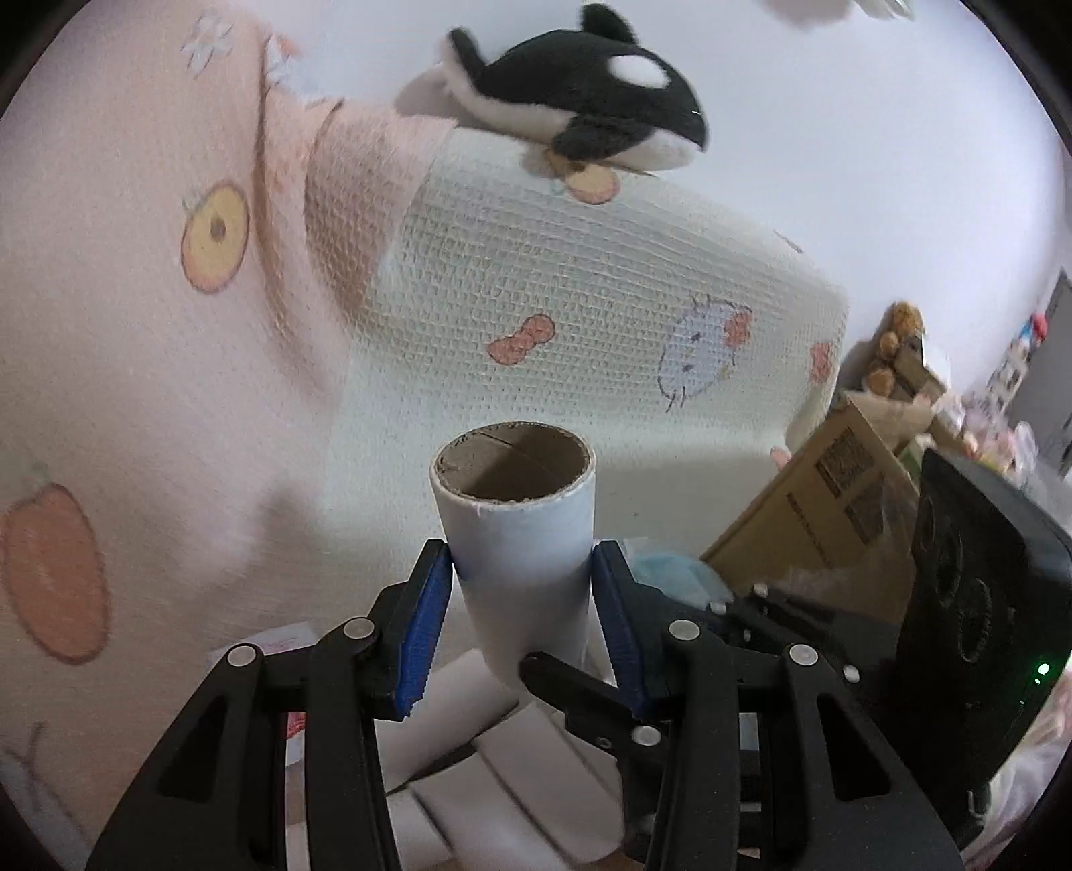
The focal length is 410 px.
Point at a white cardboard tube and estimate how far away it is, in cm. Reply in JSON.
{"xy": [515, 488], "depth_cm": 13.6}
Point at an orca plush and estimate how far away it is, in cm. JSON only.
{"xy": [608, 116], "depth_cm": 21.2}
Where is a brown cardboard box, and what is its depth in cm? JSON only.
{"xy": [817, 518], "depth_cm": 20.0}
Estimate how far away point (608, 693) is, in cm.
10.4
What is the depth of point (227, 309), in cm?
20.1
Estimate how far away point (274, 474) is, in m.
0.243
